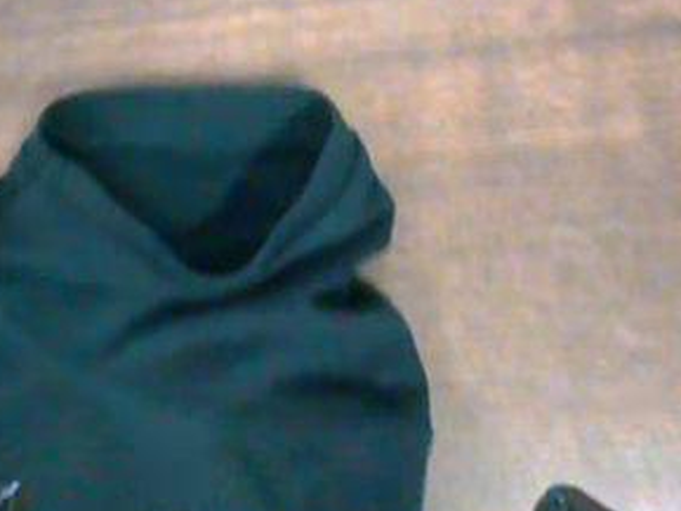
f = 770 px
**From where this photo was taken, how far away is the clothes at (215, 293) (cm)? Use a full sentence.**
The distance from the camera to the clothes at (215, 293) comes out to 27.4 cm.

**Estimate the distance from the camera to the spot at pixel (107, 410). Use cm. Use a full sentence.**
The depth at the spot at pixel (107, 410) is 28.1 cm.

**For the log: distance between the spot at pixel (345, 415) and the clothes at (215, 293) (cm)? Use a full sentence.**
Between the spot at pixel (345, 415) and the clothes at (215, 293), the distance is 6.4 cm.

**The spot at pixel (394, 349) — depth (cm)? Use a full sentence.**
Seen from the camera, the spot at pixel (394, 349) lies at a depth of 27.8 cm.

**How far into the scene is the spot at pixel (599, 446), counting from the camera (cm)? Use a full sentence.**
The spot at pixel (599, 446) has a depth from the camera of 28.0 cm.

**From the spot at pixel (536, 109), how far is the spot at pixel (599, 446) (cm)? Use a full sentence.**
Measured point to point, the spot at pixel (536, 109) and the spot at pixel (599, 446) are 12.8 cm apart.

